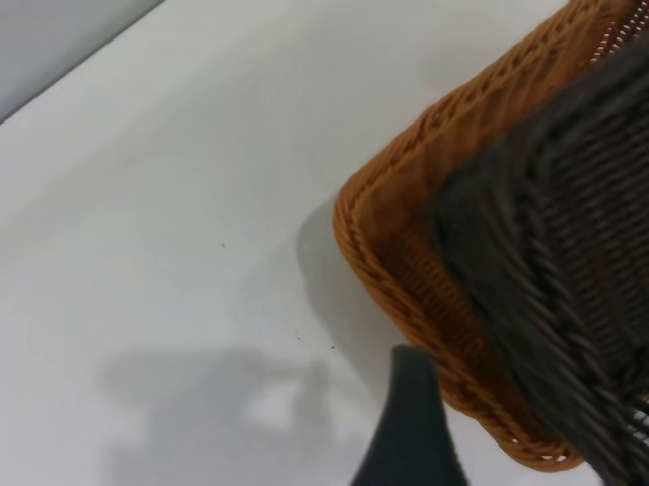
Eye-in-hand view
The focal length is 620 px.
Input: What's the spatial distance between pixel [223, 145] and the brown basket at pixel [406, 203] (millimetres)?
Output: 135 millimetres
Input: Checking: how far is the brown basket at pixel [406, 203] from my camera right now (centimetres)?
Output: 40.8 centimetres
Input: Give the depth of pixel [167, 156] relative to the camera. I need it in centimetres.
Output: 42.9 centimetres
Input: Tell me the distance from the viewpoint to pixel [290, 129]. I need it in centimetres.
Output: 44.8 centimetres
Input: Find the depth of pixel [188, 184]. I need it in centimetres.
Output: 42.7 centimetres
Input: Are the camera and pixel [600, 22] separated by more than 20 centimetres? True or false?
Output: True
